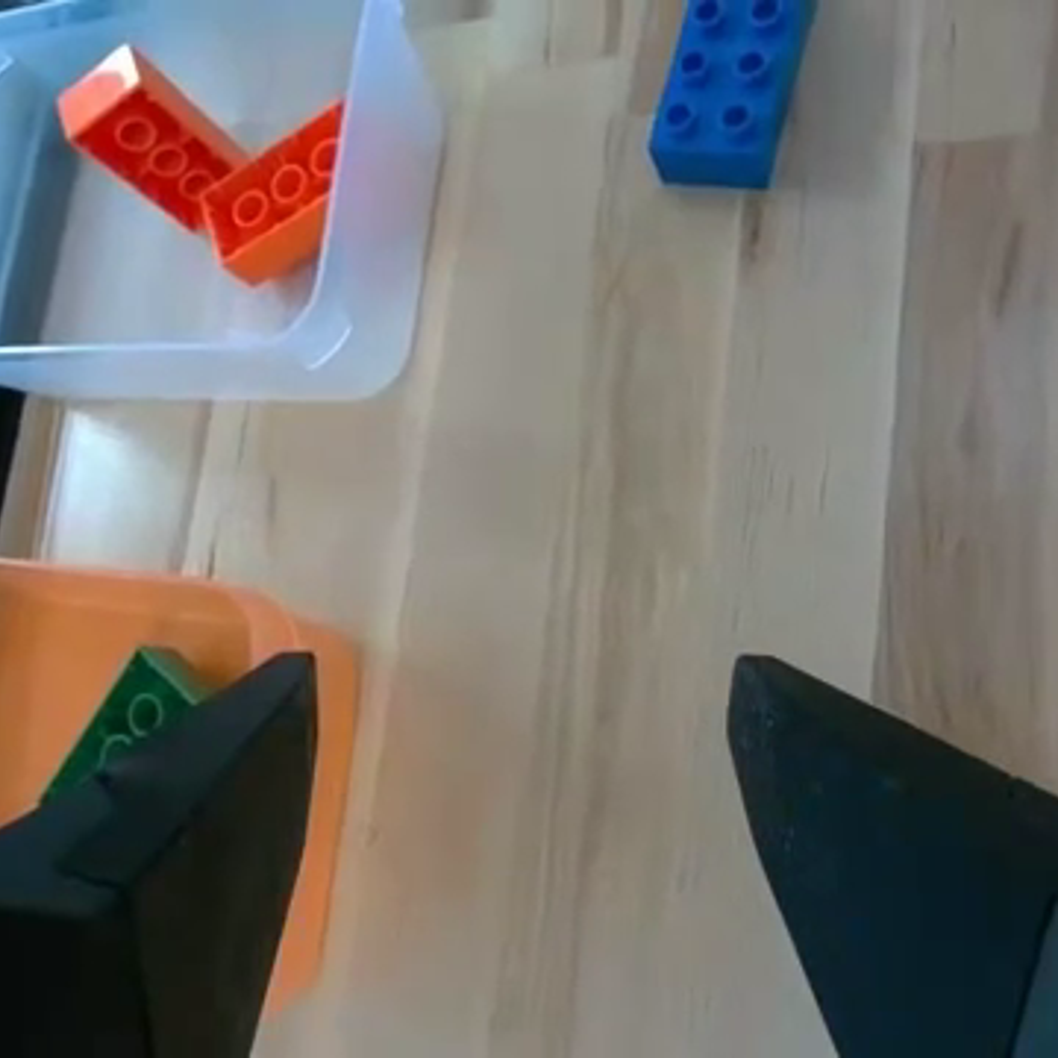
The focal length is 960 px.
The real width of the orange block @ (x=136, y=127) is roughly 0.035 m.
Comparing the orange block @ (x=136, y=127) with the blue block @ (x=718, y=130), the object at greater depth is the orange block.
